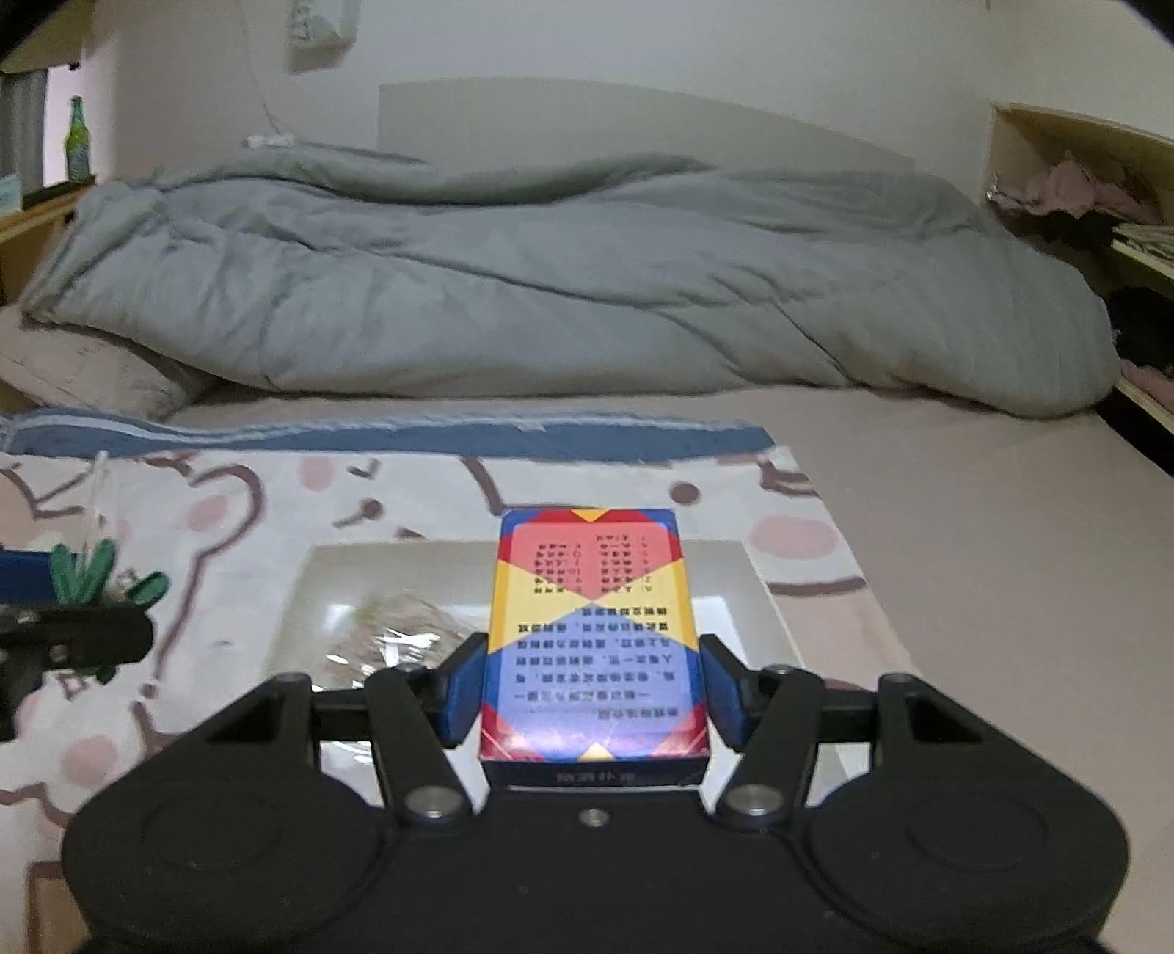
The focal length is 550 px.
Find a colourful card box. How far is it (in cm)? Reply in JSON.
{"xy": [593, 671], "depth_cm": 12.3}
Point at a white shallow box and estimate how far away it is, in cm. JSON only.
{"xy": [450, 574], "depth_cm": 32.6}
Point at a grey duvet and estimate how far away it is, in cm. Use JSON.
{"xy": [295, 266], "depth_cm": 56.7}
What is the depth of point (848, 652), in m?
0.308
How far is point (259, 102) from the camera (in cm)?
73.7
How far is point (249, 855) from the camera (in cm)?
3.9
